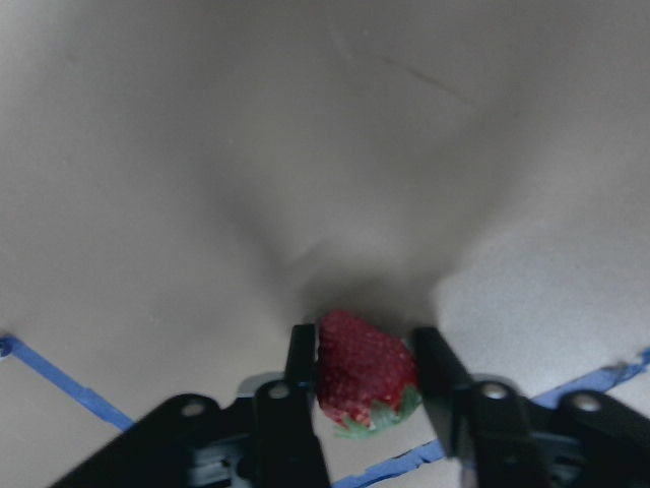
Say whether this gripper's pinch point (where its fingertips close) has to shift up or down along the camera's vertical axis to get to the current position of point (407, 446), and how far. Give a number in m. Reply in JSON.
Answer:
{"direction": "down", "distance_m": 0.039}

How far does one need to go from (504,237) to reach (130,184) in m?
0.108

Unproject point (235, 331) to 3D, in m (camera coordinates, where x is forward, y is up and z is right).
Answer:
(0.162, -0.031, -0.033)

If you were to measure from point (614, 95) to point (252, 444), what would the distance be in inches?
4.33

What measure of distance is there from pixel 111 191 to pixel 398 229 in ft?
0.279

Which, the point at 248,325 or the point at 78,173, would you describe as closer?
the point at 78,173

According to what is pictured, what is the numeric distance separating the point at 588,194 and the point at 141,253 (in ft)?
0.428

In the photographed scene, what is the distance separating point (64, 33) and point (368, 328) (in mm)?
113

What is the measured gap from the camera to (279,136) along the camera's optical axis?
0.125m

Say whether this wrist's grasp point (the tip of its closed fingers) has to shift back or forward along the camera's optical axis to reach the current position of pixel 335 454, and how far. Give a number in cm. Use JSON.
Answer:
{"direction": "forward", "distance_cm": 2.9}

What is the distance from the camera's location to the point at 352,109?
119 millimetres

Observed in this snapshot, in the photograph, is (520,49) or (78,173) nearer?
(520,49)

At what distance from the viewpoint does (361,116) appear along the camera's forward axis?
0.392 feet

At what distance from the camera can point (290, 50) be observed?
4.49 inches

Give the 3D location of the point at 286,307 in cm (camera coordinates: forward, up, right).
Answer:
(15.3, -2.1, -1.5)

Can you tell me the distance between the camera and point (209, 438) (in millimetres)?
103

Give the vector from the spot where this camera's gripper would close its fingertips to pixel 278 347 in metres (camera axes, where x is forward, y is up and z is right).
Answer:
(0.003, 0.003, -0.030)

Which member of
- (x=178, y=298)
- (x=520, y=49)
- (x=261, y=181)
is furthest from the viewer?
(x=178, y=298)

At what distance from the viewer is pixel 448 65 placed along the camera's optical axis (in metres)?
0.111

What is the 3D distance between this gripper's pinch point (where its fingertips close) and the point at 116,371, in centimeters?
9.7

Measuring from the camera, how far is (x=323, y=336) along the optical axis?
143 millimetres

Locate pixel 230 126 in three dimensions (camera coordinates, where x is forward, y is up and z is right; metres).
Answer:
(0.125, 0.031, -0.027)

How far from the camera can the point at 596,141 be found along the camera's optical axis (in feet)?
0.378

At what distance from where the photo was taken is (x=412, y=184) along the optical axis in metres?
0.127

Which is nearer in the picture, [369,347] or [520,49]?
[520,49]

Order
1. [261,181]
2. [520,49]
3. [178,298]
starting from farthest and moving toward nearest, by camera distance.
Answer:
[178,298]
[261,181]
[520,49]

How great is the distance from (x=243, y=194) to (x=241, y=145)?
0.014 m
